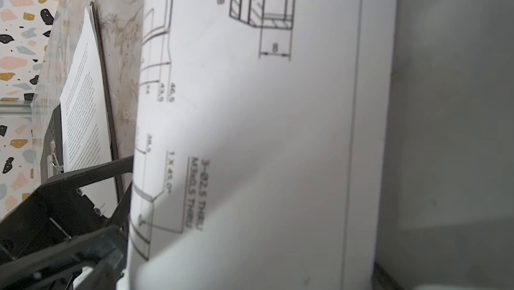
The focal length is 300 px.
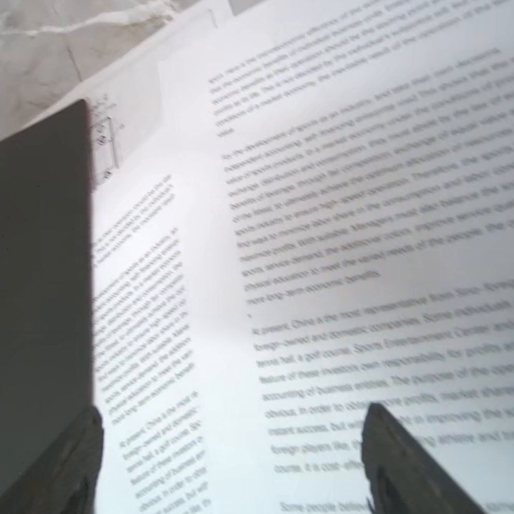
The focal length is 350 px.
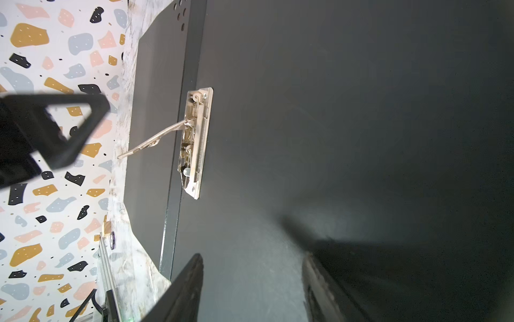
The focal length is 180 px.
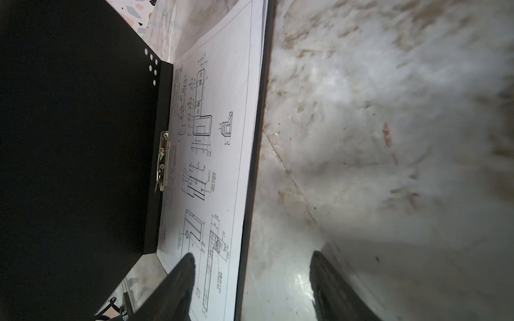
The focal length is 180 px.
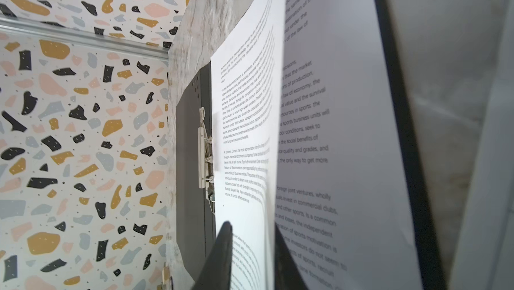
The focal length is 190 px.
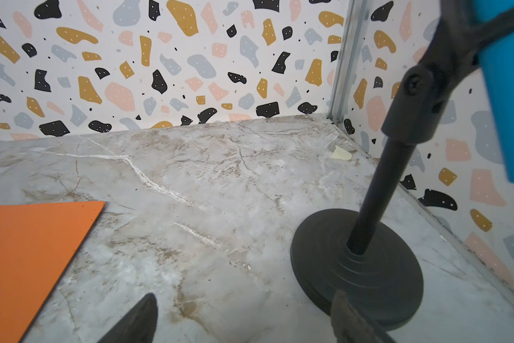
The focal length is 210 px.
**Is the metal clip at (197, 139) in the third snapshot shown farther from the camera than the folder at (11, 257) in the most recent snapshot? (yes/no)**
No.

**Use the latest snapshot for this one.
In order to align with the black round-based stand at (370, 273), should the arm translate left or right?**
Right.

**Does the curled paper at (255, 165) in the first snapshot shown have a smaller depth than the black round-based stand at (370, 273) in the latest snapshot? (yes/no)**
Yes.

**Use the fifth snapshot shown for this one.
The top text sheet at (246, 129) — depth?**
Roughly 19.1 cm.

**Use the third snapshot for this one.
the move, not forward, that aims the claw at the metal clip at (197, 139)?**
Left by 5.2 cm, up by 2.4 cm.

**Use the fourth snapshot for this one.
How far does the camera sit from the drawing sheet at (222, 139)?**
Roughly 16.7 cm.

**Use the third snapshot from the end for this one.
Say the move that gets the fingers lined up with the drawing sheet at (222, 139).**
Left by 2.6 cm, up by 2.8 cm.

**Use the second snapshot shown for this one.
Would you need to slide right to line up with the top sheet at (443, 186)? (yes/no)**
Yes.

